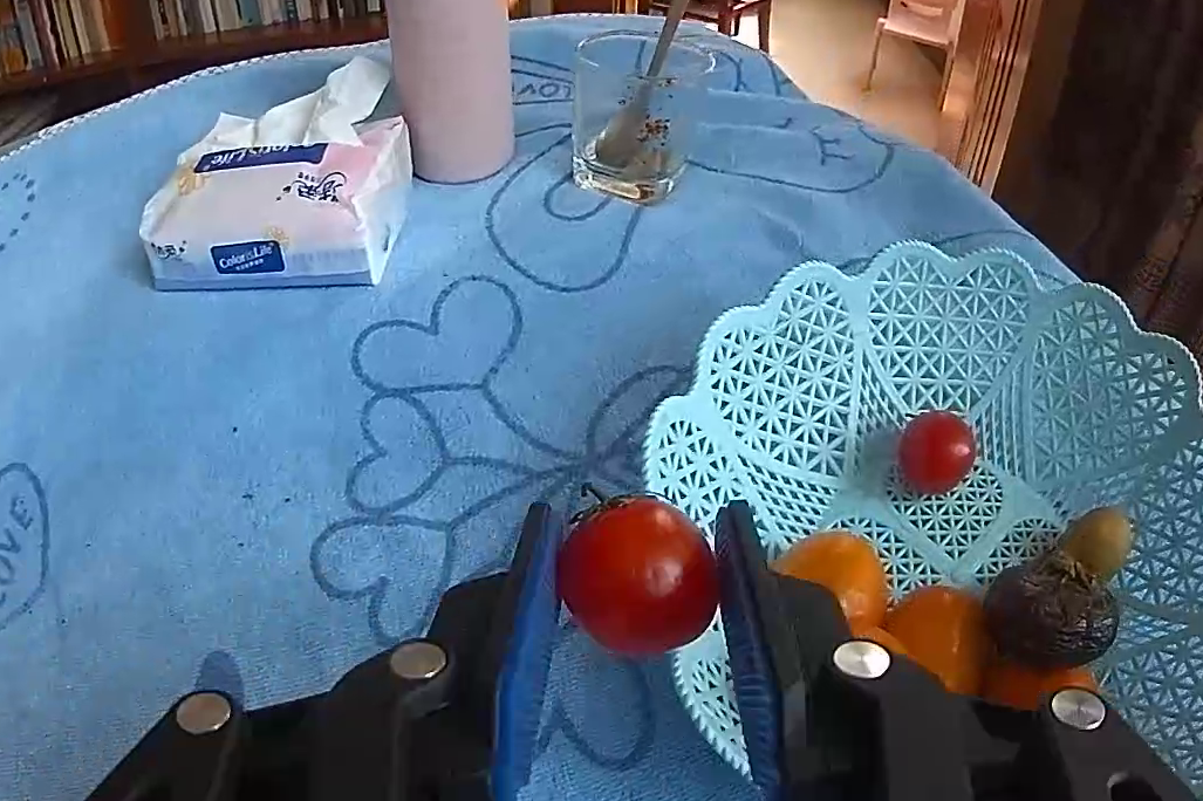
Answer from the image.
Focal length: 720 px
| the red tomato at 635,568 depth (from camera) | 11.0 cm |
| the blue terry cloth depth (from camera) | 24.2 cm |
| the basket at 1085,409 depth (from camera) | 23.6 cm |
